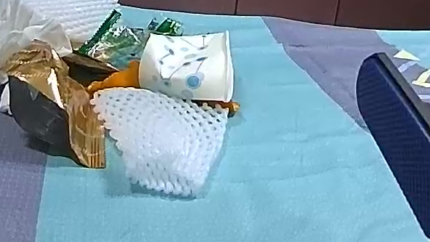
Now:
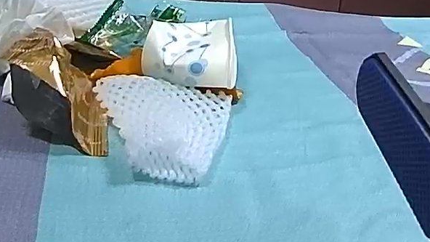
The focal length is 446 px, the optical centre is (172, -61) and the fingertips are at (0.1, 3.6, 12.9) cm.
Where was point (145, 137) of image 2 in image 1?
[142, 148]
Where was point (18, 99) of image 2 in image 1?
[16, 111]
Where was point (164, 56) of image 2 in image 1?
[161, 69]
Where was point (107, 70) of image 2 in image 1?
[105, 83]
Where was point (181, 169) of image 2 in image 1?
[178, 181]
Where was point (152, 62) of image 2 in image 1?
[150, 74]
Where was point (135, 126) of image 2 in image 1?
[132, 138]
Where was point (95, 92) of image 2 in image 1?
[92, 104]
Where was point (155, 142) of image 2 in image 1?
[153, 154]
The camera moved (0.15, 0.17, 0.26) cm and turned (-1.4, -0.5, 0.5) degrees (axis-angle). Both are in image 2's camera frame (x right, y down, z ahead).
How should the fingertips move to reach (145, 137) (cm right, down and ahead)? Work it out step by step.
Same point in image 1: (142, 148)
Lens distortion: too large to triangulate
Depth by eye ≈ 24.3 cm
Right of the camera ≈ -1.6 cm
Down from the camera ≈ 11.6 cm
From the fingertips = (right, down, depth) - fingertips = (-1.6, 11.6, 24.3) - (0.1, 3.6, 12.9) = (-1.7, 8.0, 11.4) cm
Between the fingers? no
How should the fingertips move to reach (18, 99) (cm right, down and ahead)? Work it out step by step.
Same point in image 1: (16, 111)
Lens distortion: too large to triangulate
Depth by eye ≈ 25.2 cm
Right of the camera ≈ -9.5 cm
Down from the camera ≈ 9.9 cm
From the fingertips = (right, down, depth) - fingertips = (-9.5, 9.9, 25.2) - (0.1, 3.6, 12.9) = (-9.6, 6.3, 12.3) cm
Between the fingers? no
